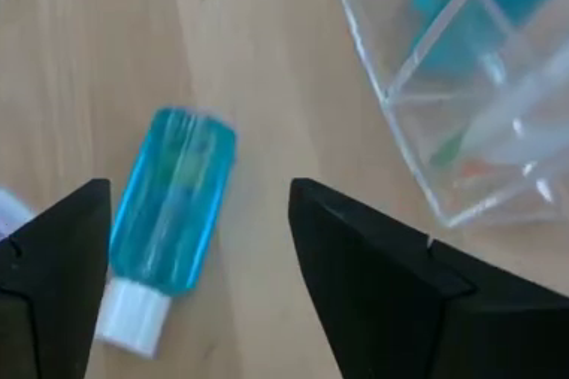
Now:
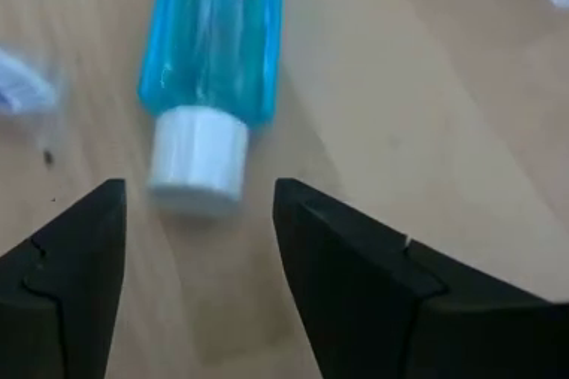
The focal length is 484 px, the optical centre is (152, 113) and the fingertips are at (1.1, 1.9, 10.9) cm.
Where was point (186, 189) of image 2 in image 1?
[118, 343]
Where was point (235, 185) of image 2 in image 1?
[149, 347]
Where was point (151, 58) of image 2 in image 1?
[119, 218]
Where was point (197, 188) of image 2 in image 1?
[124, 346]
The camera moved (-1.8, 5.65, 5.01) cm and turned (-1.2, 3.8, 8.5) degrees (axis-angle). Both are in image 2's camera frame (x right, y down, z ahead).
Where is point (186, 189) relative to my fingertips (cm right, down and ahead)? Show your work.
Match in image 1: (118, 343)
Lens distortion: small
Without the rotation = (118, 343) rotated by (1.2, -3.8, -8.5) degrees = (120, 337)
Shift in y = 337 - 189 = 148 px
Pixels from centre = 337 - 113 = 224 px
Depth = (focal length * move down - pixels from centre * move ahead) / shift = (484 * 5.65 - 224 * 5.01) / 148 = (2734.6 - 1122.24) / 148 = 1612.36 / 148 = 10.9 cm
Right of the camera = (x - centre x) * depth / focal length = (186 - 152) * 10.9 / 484 = 0.8 cm
Down from the camera = (y - centre y) * depth / focal length = (189 - 113) * 10.9 / 484 = 1.7 cm
From the fingertips = (right, down, depth) - fingertips = (0.8, 1.7, 10.9) - (1.1, 1.9, 10.9) = (-0.3, -0.2, 0.0) cm
If I closed now, would that point be between the fingertips? yes
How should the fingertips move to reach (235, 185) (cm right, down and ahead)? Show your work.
Match in image 1: (149, 347)
Lens distortion: small
Without the rotation = (149, 347) rotated by (1.2, -3.8, -8.5) degrees = (151, 335)
Shift in y = 335 - 185 = 150 px
Pixels from centre = 335 - 113 = 222 px
Depth = (focal length * move down - pixels from centre * move ahead) / shift = (484 * 5.65 - 222 * 5.01) / 150 = (2734.6 - 1112.22) / 150 = 1622.38 / 150 = 10.8 cm
Right of the camera = (x - centre x) * depth / focal length = (235 - 152) * 10.8 / 484 = 1.9 cm
Down from the camera = (y - centre y) * depth / focal length = (185 - 113) * 10.8 / 484 = 1.6 cm
From the fingertips = (right, down, depth) - fingertips = (1.9, 1.6, 10.8) - (1.1, 1.9, 10.9) = (0.8, -0.3, -0.1) cm
If I closed now, would that point be between the fingertips? yes
